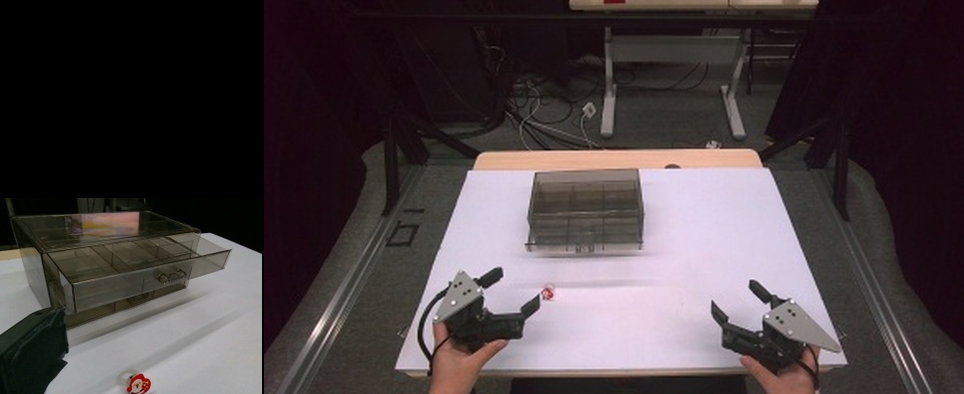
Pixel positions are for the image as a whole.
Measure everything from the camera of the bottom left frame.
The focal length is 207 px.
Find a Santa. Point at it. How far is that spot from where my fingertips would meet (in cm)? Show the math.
Where the fingertips would meet: at (170, 325), depth ≈ 11.4 cm
Santa: at (139, 384), depth ≈ 19.1 cm
Ahead = object depth − fingertip depth = 19.1 − 11.4 = 7.7 cm
Right of the fingertips ≈ -2.2 cm
Down from the fingertips ≈ 6.0 cm
Straight-line distance = √(ahead² + right² + down²) = √(7.7² + (-2.2)² + 6.0²) = 10.0 cm
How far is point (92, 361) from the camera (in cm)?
22.5
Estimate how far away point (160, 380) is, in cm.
21.7
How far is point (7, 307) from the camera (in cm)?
27.7
